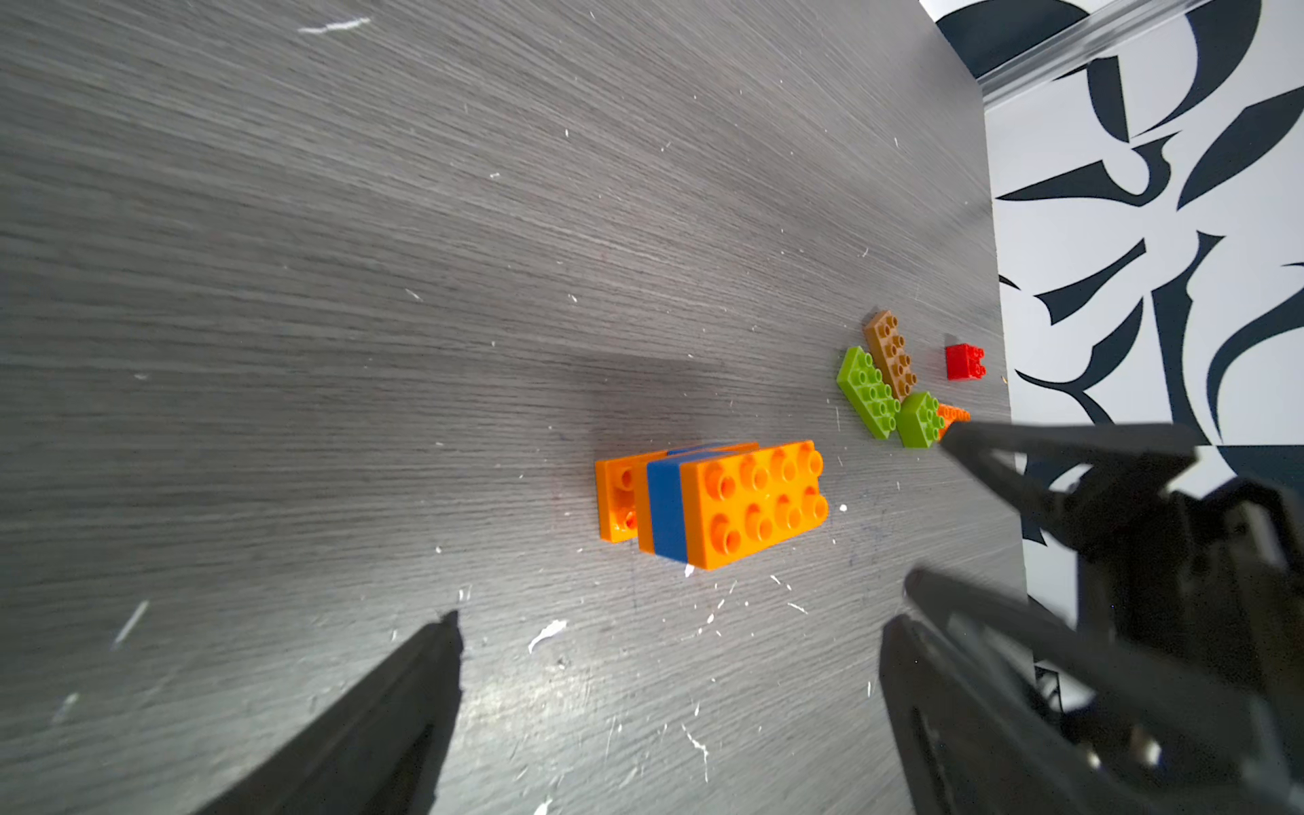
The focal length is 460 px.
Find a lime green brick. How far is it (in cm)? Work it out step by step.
Location: (871, 397)
Endpoints: (844, 356), (893, 429)
Apparent span = √((893 − 844)² + (429 − 356)²) = 88 px
Physical span ≈ 6.5 cm
Depth = focal length × physical span ÷ apparent span = 460 × 6.5 ÷ 88 = 34.0 cm
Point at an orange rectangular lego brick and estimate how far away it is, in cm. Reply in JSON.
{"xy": [645, 504], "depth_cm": 16.4}
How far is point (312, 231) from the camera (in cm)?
14.5
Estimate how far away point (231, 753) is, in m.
0.122
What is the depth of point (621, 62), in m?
0.231
